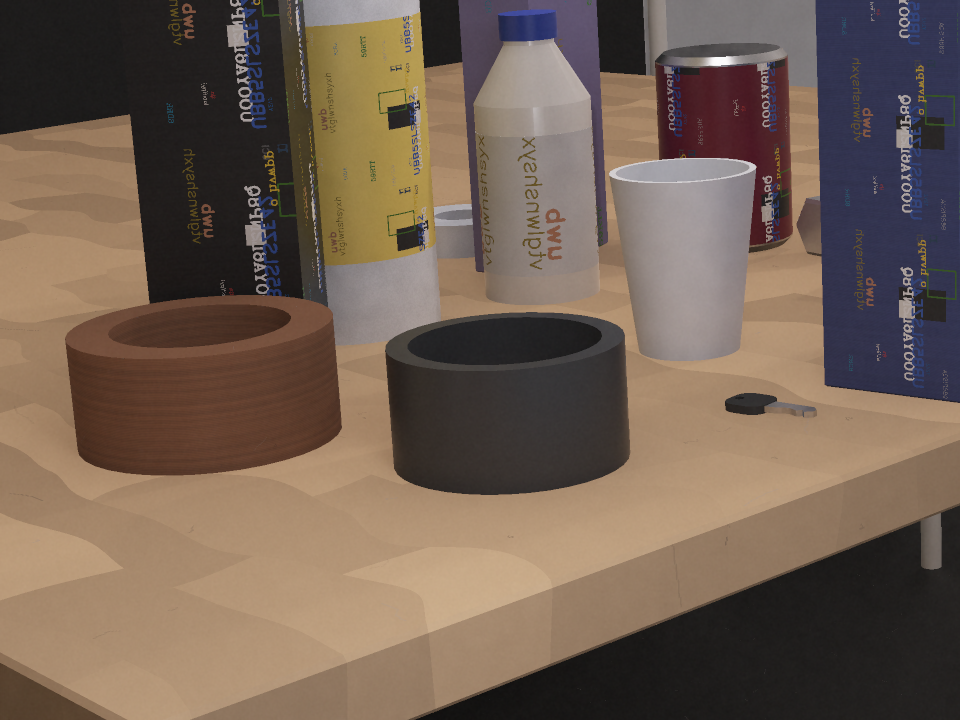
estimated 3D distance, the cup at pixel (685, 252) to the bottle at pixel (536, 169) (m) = 0.15
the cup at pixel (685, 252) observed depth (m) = 0.96
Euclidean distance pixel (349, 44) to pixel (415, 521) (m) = 0.32
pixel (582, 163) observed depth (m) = 1.10
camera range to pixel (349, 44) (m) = 1.02
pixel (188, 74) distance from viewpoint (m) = 0.93
